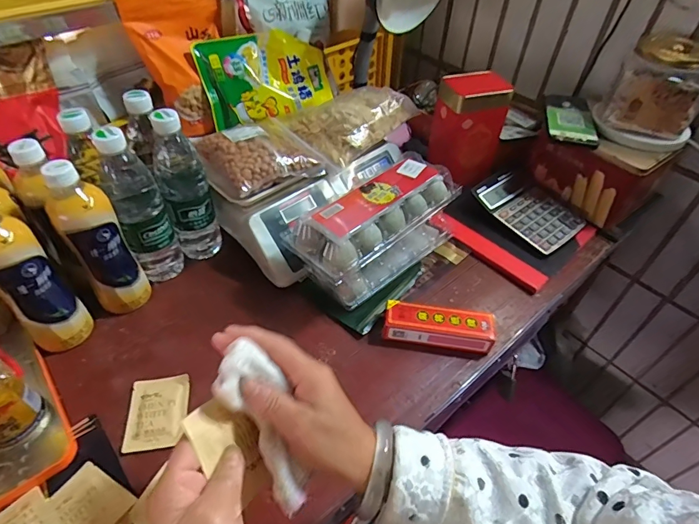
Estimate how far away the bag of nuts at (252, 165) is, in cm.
58.8
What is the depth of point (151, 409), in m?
0.456
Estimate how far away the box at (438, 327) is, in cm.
52.6
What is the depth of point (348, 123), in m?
0.620
